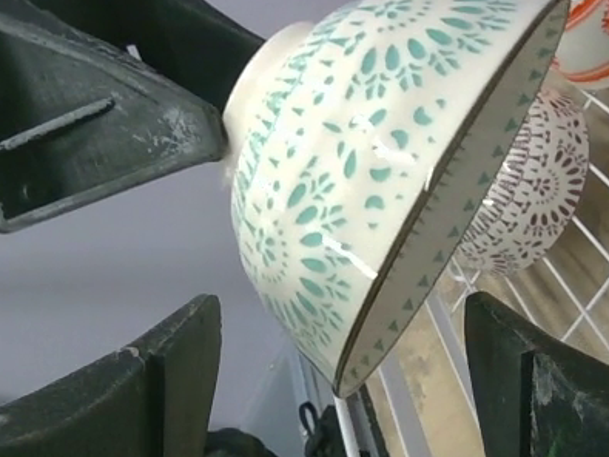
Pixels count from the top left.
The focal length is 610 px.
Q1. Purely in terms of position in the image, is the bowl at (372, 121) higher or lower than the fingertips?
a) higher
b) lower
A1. a) higher

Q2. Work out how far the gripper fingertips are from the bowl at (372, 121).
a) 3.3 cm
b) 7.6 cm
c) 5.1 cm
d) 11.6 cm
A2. c) 5.1 cm

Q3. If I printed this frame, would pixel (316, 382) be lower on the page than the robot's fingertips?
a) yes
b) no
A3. a) yes

